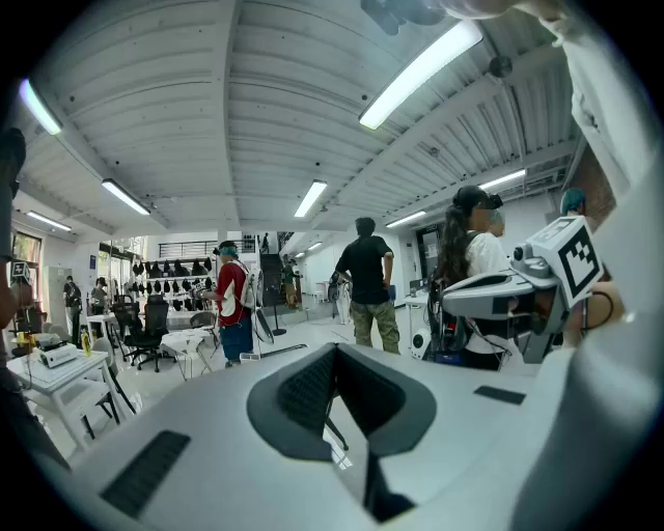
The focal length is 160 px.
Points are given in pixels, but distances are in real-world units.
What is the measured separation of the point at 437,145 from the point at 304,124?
1760 millimetres

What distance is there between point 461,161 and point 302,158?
248.3cm

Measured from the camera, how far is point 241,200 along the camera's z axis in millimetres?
2762

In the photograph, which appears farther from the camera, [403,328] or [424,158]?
[403,328]

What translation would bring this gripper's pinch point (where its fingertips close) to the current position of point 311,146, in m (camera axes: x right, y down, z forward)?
(-0.254, -1.583, 1.572)

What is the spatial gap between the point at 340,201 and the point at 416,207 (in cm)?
191.7

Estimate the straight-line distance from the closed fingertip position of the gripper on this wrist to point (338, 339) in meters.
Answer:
2.983

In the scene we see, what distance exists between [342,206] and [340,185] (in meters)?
0.892

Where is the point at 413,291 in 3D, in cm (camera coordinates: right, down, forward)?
(122.9, 37.9, 214.8)

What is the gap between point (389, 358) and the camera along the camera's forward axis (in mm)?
77

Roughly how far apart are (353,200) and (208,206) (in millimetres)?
3182

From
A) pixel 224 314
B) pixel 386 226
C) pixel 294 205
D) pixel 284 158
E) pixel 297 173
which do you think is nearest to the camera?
pixel 224 314

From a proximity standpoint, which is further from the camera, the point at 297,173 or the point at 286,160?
the point at 297,173

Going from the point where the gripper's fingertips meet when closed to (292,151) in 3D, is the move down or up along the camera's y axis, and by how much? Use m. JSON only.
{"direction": "up", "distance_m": 1.560}

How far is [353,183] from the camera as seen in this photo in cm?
245.6

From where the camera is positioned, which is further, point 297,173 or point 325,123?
point 297,173

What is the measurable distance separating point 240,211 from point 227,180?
1468mm

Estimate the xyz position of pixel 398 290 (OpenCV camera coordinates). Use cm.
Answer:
(203.1, 72.9, 441.2)

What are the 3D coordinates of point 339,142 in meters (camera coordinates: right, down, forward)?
(0.108, -1.558, 1.641)

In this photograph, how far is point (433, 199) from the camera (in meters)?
2.944

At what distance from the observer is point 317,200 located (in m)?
3.160

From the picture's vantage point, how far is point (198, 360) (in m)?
1.838

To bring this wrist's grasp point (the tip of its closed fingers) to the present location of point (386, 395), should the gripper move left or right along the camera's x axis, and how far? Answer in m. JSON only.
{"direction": "right", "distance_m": 0.019}

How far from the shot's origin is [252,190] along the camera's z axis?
8.156 feet

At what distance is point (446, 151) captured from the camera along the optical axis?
5.379 feet

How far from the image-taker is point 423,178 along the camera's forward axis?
7.836 ft

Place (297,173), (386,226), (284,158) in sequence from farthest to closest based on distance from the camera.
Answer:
(386,226) > (297,173) > (284,158)
